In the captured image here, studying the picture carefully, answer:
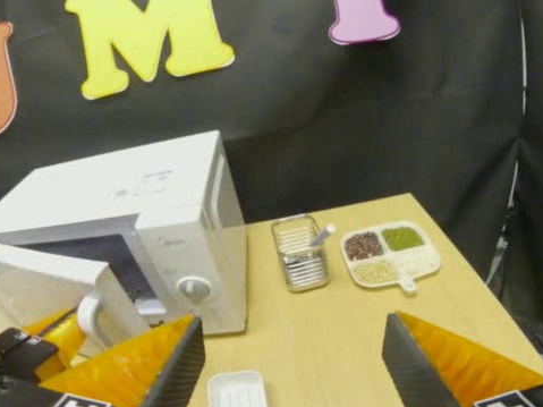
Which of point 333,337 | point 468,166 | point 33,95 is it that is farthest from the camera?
point 468,166

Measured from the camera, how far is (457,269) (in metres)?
0.531

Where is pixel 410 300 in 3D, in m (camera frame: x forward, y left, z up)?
(0.500, -0.208, -0.170)

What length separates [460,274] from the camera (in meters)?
0.519

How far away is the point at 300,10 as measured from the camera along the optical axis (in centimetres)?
67.7

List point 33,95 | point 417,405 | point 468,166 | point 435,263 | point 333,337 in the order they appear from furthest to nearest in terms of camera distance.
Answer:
1. point 468,166
2. point 33,95
3. point 435,263
4. point 333,337
5. point 417,405

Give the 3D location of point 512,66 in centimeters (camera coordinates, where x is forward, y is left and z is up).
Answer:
(71.9, -62.8, 39.4)

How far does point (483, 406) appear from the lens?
0.213 feet

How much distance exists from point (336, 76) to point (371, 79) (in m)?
0.085

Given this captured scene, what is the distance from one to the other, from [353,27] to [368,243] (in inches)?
20.56

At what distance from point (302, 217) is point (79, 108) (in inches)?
22.61

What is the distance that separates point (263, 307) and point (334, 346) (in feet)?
0.464

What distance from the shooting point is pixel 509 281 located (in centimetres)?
101.6

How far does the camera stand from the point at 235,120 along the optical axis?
0.798 metres

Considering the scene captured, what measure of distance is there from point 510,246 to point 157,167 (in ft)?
3.542

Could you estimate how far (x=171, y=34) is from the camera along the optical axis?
2.279ft

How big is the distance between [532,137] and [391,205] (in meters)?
0.484

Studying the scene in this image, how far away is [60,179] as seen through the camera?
23.04 inches

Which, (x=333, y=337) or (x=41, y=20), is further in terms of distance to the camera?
(x=41, y=20)

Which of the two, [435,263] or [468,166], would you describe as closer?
[435,263]

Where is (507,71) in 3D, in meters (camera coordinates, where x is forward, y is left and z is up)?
(0.729, -0.610, 0.376)

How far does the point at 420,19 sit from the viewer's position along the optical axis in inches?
26.78

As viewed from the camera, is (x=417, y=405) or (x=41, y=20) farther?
(x=41, y=20)
